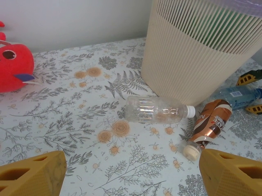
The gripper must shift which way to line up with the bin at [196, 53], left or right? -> My answer: right.
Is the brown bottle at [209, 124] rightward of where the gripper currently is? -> yes
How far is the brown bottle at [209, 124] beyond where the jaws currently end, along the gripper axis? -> About 22.6 cm.
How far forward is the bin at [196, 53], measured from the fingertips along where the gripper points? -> That'd be 23.1 cm.
